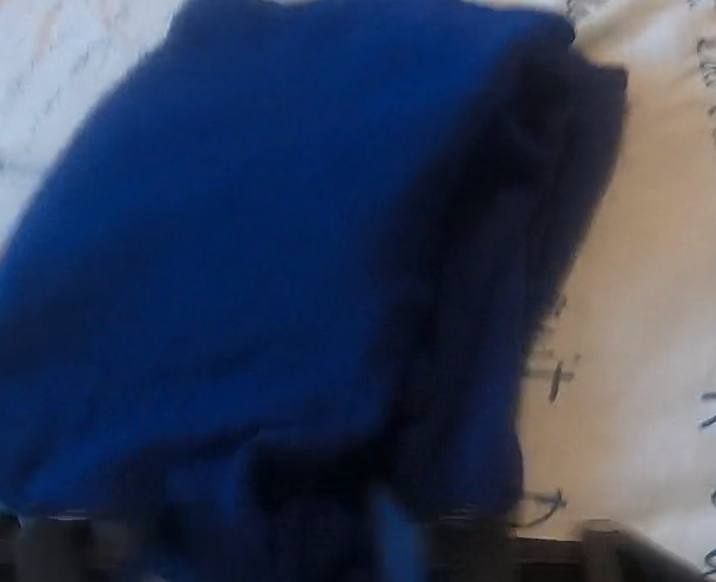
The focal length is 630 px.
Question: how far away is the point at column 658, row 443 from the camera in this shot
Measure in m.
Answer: Depth: 0.156 metres.

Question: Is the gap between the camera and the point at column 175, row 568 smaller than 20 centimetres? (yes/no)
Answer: yes

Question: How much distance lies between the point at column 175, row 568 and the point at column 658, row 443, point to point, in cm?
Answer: Roughly 13.2 centimetres in a straight line.

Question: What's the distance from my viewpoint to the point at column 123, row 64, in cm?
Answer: 37.5 centimetres.

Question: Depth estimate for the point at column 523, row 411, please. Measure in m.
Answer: About 0.172 metres.

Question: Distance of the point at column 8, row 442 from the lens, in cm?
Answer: It's roughly 18.0 centimetres from the lens.

